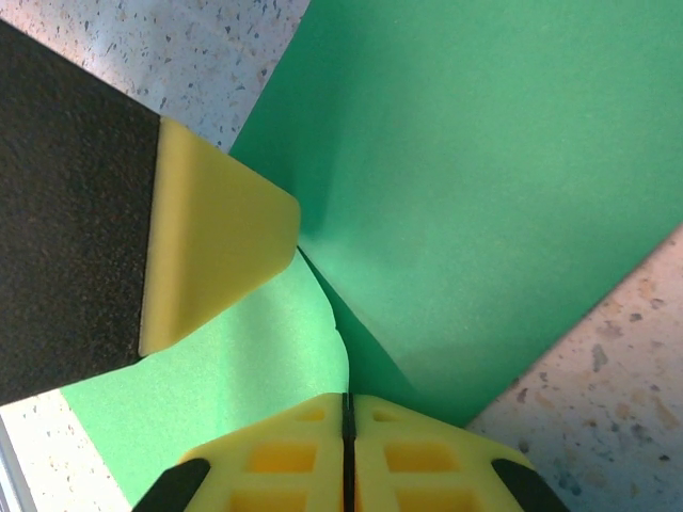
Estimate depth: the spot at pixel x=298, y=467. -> Depth: 2.8in.
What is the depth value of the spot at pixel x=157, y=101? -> 5.7in.
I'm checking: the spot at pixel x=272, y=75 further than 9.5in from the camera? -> No
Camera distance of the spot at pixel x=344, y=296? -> Close to 3.9in.
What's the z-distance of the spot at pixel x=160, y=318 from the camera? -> It's about 2.5in away.
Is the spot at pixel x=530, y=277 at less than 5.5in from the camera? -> Yes
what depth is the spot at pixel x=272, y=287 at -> Roughly 4.4in.
